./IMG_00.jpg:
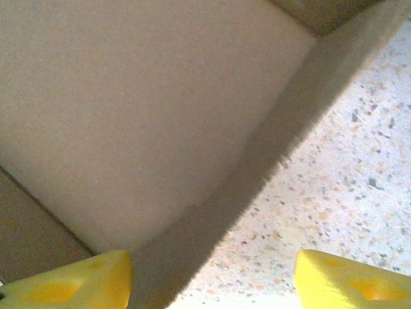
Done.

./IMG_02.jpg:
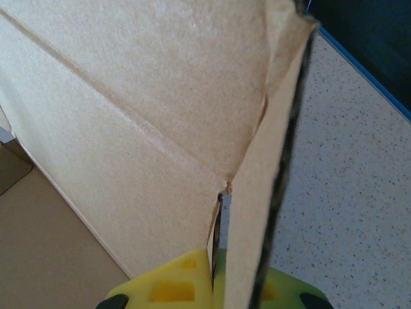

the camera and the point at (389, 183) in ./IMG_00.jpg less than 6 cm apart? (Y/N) N
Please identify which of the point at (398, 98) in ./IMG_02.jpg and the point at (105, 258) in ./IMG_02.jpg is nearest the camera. The point at (105, 258) in ./IMG_02.jpg
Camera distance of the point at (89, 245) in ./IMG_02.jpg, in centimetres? 29.0 cm
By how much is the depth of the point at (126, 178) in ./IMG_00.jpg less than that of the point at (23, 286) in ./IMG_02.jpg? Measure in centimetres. 13.4 cm
